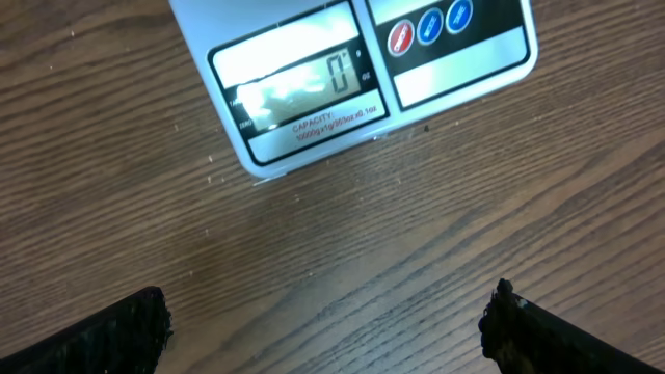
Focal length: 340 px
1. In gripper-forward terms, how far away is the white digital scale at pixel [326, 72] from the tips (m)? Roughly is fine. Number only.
0.09
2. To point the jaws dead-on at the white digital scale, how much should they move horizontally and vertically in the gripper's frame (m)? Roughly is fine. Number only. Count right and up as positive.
0.00, 0.05
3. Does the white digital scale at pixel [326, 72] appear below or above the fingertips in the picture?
above
